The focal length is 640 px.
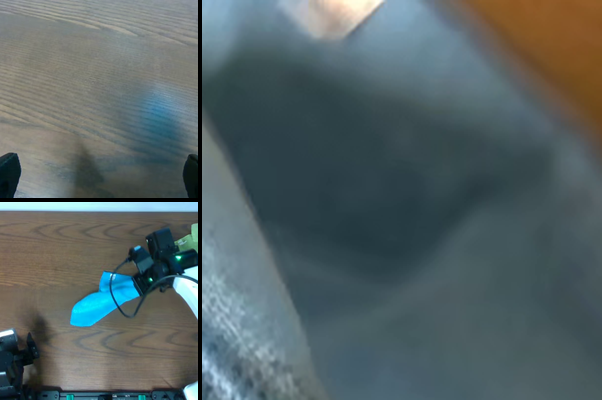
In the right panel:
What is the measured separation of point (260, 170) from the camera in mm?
238

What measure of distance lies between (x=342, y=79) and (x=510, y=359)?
0.399 feet

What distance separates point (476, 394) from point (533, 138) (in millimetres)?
97

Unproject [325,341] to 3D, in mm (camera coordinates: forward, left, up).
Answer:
(240, 30, -54)

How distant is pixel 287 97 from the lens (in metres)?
0.239

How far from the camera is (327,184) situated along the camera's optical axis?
0.786ft

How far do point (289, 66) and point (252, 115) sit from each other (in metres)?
0.023

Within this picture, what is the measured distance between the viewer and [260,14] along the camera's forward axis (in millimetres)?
238

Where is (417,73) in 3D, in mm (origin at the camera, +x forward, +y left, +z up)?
(241, -5, 45)

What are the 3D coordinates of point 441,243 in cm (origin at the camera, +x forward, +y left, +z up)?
(24.2, -1.4, -1.7)

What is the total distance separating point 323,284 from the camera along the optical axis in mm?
239

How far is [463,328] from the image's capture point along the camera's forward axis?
243mm

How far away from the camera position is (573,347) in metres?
0.245

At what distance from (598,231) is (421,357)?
7.9 centimetres

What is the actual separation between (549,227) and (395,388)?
83 millimetres

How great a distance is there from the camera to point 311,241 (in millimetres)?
239

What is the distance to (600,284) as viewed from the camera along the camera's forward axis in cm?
24.5
